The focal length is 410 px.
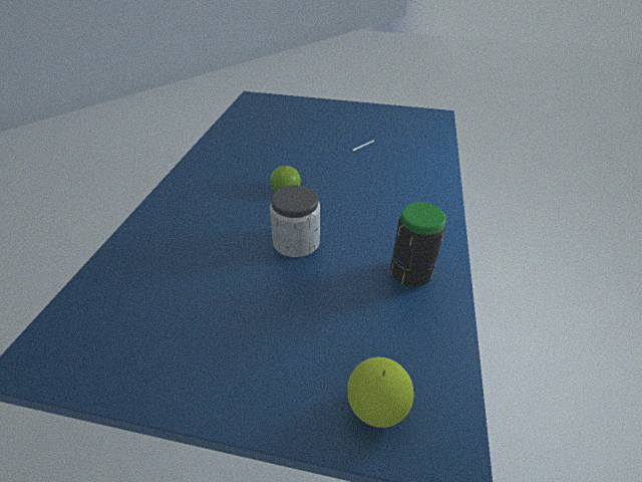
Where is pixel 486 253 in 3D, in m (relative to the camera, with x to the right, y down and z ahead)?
(0.752, 0.057, 1.845)

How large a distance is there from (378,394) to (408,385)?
0.04 meters

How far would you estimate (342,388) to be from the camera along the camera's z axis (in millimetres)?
549

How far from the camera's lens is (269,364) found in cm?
57.5

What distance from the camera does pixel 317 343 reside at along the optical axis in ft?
1.97

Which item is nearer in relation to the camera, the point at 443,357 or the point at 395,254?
the point at 443,357

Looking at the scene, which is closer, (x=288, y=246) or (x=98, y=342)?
(x=98, y=342)

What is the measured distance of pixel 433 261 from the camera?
2.150ft

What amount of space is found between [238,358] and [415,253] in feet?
1.02

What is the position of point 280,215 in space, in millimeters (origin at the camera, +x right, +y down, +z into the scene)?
(-69, -43, 686)

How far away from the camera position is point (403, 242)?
63.5cm

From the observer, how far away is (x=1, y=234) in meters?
1.90

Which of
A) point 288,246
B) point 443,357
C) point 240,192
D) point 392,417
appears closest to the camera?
point 392,417

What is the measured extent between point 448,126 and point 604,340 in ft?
3.39

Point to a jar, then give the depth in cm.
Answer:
(417, 243), 61.9 cm

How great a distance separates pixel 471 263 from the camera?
1795 millimetres

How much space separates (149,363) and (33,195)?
2.07m

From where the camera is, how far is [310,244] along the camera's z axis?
725 mm
